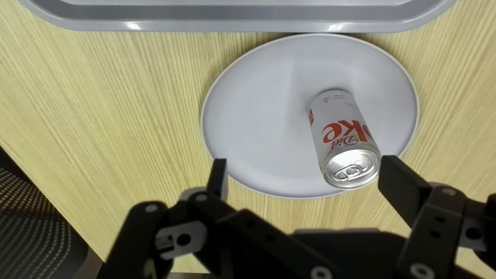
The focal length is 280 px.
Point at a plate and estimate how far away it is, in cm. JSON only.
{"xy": [256, 116], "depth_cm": 36.1}
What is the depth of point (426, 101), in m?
0.333
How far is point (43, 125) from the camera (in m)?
0.398
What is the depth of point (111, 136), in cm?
40.4
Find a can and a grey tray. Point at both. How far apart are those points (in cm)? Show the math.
Can: pixel (341, 128), depth ≈ 26.9 cm
Grey tray: pixel (233, 25), depth ≈ 27.3 cm
Offset across the image ≈ 14.3 cm
Depth offset = 27.3 - 26.9 = 0.4 cm
Distance = √(offset across the image² + depth offset²) = √(14.3² + 0.4²) = 14.3 cm
